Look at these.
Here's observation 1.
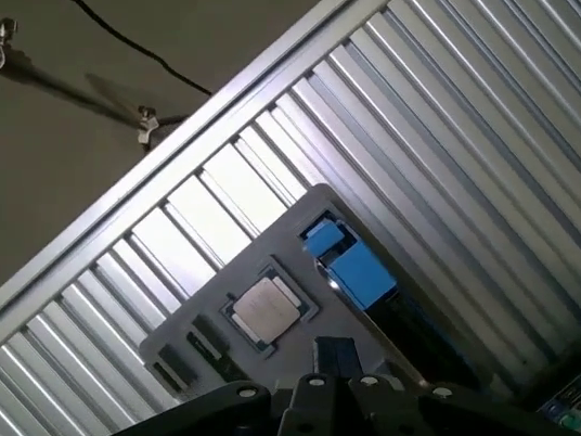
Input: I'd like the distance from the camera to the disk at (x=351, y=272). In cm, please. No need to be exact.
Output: 19 centimetres
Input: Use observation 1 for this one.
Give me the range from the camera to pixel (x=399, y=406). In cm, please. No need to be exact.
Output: 10 centimetres
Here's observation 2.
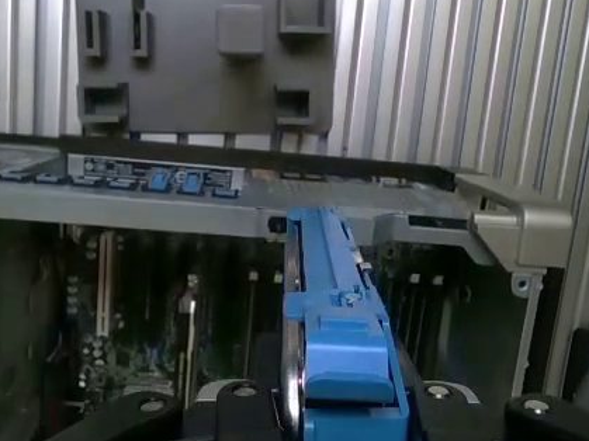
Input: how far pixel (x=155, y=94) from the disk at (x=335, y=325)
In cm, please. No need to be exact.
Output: 37 centimetres
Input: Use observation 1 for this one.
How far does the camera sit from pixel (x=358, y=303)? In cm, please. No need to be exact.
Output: 19 centimetres
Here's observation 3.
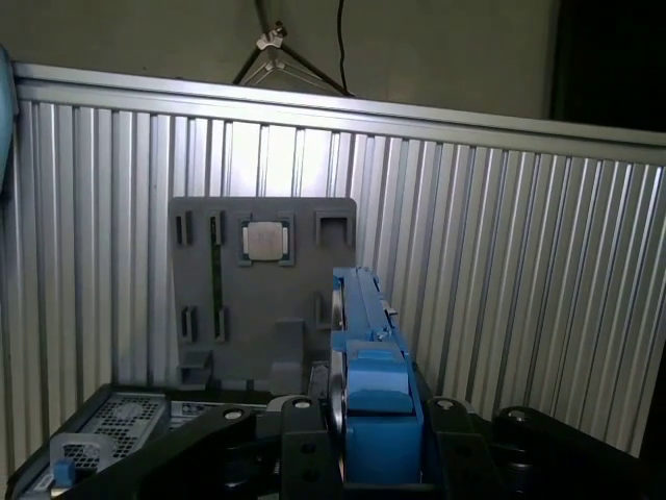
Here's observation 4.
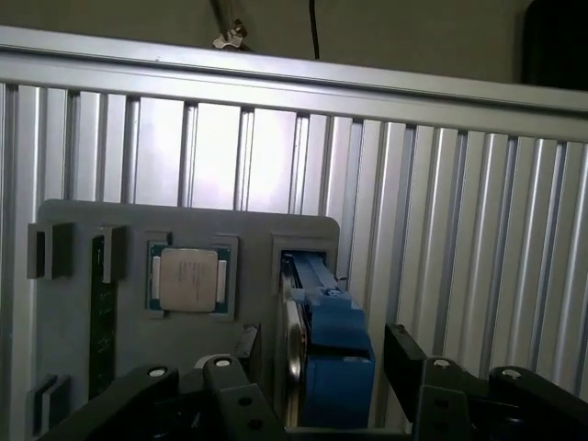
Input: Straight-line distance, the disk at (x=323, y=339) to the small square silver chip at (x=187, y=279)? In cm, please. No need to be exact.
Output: 14 centimetres
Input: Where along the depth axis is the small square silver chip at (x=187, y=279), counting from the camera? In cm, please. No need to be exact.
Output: 24 centimetres
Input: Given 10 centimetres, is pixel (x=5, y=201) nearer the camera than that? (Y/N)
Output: N
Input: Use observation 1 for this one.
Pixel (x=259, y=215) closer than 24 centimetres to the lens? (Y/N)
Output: N
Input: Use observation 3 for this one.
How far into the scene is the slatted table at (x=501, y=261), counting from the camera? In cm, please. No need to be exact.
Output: 50 centimetres
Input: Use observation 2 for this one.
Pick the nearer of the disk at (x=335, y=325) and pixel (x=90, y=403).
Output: the disk at (x=335, y=325)
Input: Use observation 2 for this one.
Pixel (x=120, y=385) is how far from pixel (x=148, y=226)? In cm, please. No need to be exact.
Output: 23 centimetres
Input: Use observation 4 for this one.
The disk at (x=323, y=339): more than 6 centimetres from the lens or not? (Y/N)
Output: Y
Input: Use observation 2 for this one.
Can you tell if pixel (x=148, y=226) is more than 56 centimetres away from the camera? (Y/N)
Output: N
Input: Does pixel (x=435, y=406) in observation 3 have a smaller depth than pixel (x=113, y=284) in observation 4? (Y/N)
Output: Y
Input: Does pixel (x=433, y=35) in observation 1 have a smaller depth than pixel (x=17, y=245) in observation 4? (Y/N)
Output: N
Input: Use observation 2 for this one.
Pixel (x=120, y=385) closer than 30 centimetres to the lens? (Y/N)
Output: N
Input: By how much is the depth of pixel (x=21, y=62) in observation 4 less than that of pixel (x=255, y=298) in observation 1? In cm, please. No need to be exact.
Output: 9 centimetres
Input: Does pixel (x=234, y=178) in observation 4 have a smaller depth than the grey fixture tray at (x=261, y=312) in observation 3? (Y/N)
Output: Y
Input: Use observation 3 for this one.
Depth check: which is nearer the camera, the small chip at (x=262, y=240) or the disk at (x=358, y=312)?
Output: the disk
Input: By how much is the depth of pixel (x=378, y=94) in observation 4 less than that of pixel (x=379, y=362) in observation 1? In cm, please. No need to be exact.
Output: 8 centimetres
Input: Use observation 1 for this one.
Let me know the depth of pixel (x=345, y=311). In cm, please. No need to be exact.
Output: 34 centimetres
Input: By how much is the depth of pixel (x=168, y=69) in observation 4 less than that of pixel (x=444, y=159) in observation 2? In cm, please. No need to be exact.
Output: 23 centimetres
